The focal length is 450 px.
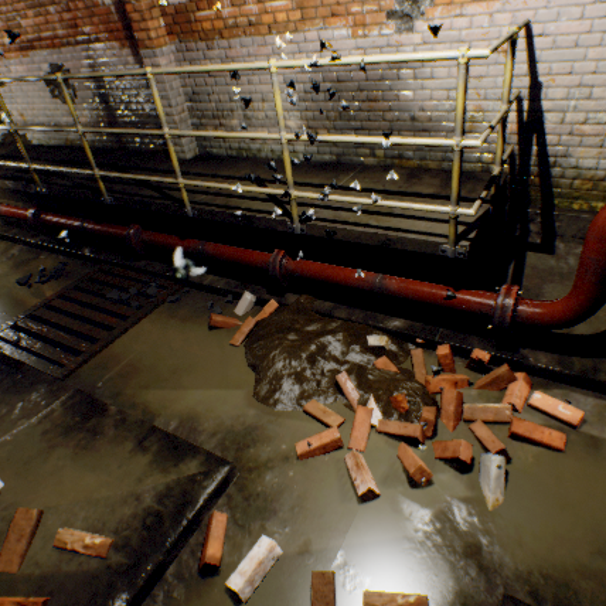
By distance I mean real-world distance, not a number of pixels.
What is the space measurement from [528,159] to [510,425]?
2.34 metres

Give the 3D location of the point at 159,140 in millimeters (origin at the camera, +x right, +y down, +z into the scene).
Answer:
(-1962, -2224, 6113)

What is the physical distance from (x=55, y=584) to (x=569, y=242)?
14.7 ft

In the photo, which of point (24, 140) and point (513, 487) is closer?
point (513, 487)

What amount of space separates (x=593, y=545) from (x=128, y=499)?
8.73 feet

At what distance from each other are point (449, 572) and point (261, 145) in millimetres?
4544

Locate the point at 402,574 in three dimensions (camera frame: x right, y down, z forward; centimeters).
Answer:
(53, 144, 246)

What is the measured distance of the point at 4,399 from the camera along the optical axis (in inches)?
148

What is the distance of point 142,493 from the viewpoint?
9.45 feet

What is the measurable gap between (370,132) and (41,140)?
19.4 ft

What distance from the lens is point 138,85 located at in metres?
5.74

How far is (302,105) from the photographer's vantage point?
4.74m

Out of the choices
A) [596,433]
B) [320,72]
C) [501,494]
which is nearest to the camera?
[501,494]

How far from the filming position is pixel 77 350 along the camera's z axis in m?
4.41

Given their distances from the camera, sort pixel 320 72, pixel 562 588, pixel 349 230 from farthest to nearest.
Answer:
pixel 320 72 → pixel 349 230 → pixel 562 588

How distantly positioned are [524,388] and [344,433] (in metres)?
1.34

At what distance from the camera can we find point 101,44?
18.5ft

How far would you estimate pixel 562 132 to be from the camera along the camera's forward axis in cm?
370

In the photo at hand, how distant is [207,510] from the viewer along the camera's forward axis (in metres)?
2.85

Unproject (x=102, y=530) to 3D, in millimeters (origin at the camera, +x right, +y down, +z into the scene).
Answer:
(-1177, 1329, 2708)

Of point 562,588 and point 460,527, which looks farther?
point 460,527

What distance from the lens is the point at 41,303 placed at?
5.13 m

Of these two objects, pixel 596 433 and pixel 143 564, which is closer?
pixel 143 564
